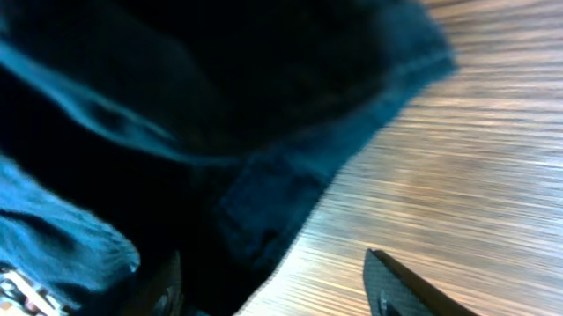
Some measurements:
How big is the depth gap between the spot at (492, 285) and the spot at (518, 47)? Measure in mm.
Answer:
38
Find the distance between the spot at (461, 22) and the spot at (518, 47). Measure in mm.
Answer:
14
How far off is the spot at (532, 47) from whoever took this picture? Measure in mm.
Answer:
64
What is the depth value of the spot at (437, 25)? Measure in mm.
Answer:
69
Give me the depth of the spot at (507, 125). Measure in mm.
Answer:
74
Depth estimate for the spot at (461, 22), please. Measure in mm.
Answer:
67
